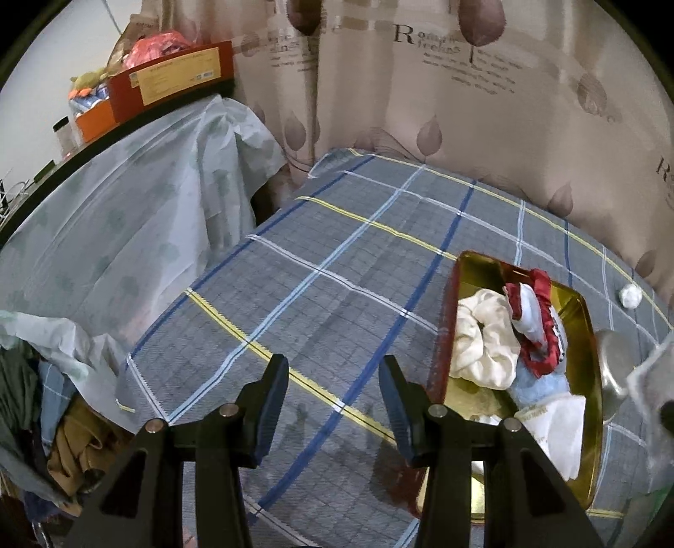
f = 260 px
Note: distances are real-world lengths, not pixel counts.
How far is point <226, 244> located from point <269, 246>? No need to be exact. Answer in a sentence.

The real-world distance between point <226, 244> and point <269, 246> is approximately 508 millimeters.

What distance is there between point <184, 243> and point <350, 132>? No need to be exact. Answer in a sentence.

Point <184, 243> and point <350, 132> sit about 484 millimeters from each other.

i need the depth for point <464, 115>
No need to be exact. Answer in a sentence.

From the viewpoint of this photo, point <464, 115> is 338 millimeters away.

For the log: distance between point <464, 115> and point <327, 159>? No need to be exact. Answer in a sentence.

As the crow flies, point <464, 115> to point <327, 159> is 286 millimeters.

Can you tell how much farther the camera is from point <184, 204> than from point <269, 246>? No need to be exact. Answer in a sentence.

Along the optical axis, point <184, 204> is offset behind point <269, 246> by 248 millimeters.

